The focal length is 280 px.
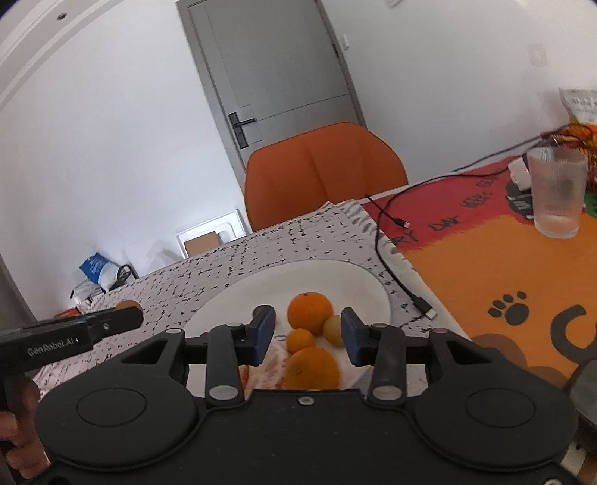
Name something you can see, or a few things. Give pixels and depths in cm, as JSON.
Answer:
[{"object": "oranges", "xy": [309, 311], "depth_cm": 23.5}]

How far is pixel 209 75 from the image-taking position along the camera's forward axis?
1396 mm

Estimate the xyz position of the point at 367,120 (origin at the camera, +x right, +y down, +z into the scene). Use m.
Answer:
(0.379, -0.786, 1.582)

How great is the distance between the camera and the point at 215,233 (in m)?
1.749

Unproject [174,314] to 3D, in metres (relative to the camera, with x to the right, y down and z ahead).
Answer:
(-0.192, 0.098, 0.363)

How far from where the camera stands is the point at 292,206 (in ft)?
2.546

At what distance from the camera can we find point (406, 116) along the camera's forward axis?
1.117 m

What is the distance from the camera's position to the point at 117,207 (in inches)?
63.79

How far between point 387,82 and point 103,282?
2125 millimetres

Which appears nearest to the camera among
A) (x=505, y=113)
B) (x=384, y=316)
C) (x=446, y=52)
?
(x=384, y=316)

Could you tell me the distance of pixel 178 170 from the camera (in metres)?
1.605

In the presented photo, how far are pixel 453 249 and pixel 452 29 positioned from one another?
28.84 inches

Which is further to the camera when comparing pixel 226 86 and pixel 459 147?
pixel 226 86

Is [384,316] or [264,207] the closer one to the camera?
[384,316]

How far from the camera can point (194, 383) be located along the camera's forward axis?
19.7 centimetres

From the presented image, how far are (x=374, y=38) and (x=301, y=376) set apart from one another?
4.532 ft

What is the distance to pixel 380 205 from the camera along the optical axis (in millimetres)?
500

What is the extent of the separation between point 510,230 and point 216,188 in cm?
166.3
